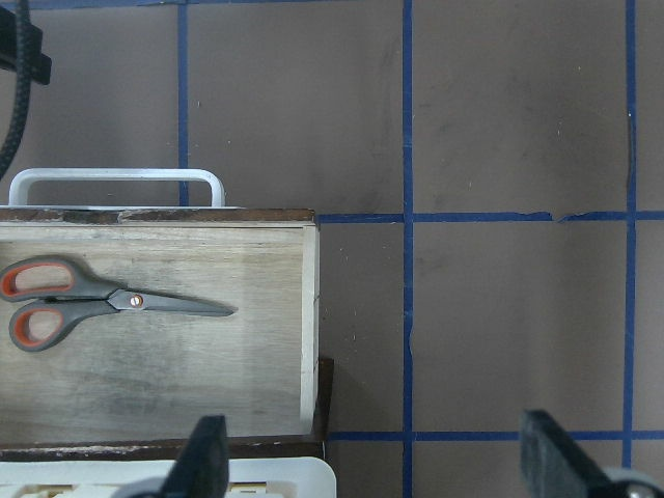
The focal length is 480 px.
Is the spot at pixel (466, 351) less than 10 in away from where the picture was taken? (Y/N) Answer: N
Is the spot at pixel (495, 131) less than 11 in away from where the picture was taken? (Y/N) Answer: N
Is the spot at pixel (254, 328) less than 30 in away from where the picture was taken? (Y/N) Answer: Y
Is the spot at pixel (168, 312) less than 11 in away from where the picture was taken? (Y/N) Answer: N
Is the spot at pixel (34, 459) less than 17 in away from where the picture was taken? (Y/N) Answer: Y
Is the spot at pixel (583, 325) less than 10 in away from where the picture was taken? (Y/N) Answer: N
